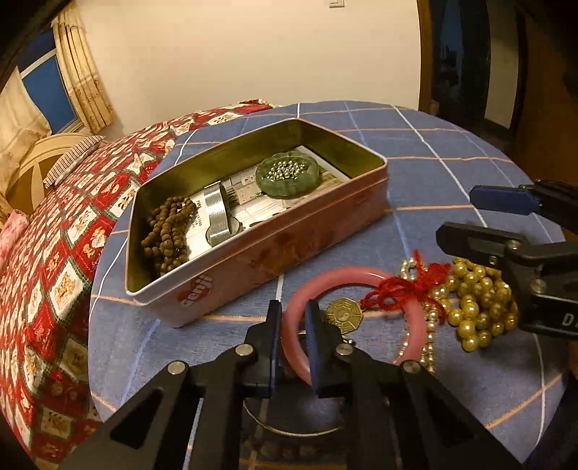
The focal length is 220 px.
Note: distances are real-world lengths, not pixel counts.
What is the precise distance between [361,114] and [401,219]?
10.35 inches

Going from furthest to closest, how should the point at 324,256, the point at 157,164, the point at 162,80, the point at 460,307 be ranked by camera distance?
the point at 162,80
the point at 157,164
the point at 324,256
the point at 460,307

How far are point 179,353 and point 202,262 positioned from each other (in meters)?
0.065

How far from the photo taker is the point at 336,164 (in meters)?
0.214

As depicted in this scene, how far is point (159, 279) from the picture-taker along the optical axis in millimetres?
107

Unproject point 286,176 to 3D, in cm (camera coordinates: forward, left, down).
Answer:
(19.7, 0.5, -6.6)

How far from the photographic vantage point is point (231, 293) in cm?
14.0

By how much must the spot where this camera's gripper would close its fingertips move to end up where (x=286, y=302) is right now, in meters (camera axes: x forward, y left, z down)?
(0.010, 0.003, -0.001)

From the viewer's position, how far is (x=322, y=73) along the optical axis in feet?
3.306

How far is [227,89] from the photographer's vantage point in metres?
1.288

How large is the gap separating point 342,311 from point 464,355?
0.086m

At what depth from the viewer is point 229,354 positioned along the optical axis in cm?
7.4

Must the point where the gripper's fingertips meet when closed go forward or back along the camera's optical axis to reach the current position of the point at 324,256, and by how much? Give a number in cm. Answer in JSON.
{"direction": "forward", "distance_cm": 2.7}

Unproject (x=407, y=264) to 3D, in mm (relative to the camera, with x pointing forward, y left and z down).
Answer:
(137, -80, 10)

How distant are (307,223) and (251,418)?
117 mm

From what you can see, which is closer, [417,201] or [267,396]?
[267,396]

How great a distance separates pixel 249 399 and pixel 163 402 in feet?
0.216

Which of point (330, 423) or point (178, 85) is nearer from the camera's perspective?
point (330, 423)

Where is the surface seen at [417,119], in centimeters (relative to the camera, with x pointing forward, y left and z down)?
(28.9, -21.8, -22.3)

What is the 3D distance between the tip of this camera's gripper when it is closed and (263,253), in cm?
3.6

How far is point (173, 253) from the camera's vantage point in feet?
0.548

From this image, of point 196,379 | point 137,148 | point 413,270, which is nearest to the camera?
point 196,379

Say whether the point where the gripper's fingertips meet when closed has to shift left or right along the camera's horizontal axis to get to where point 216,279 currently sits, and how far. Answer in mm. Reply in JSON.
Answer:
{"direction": "left", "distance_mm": 44}

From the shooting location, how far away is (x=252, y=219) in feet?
0.632

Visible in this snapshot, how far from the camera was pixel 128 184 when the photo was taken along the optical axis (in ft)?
1.036

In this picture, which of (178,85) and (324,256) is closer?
(324,256)

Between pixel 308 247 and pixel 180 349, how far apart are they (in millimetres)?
111
